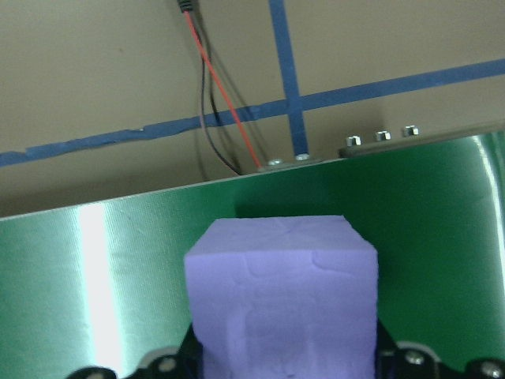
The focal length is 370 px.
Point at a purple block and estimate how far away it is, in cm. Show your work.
Location: (282, 287)
Edges: (189, 297), (376, 297)
Size in pixels = 376 - 189 = 187 px
Actual size: about 6.3 cm
Depth = focal length * actual size / size in pixels = 370 * 6.3 / 187 = 12.5 cm
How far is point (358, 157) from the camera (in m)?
0.181
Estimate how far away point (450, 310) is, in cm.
18.3
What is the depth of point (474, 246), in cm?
18.0
